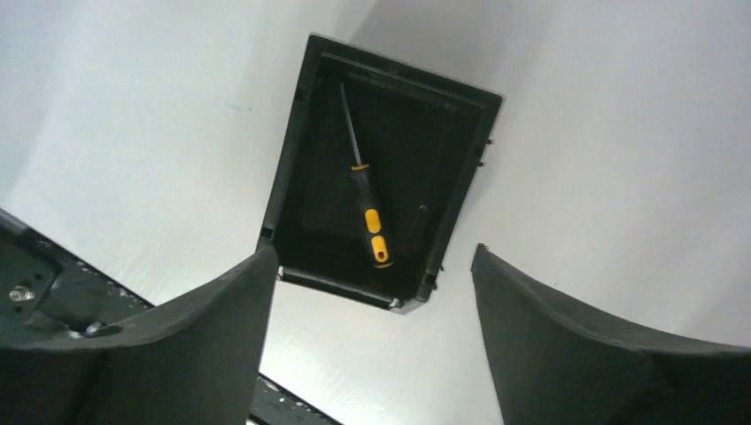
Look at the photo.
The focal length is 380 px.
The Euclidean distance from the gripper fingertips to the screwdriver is 0.15 metres.
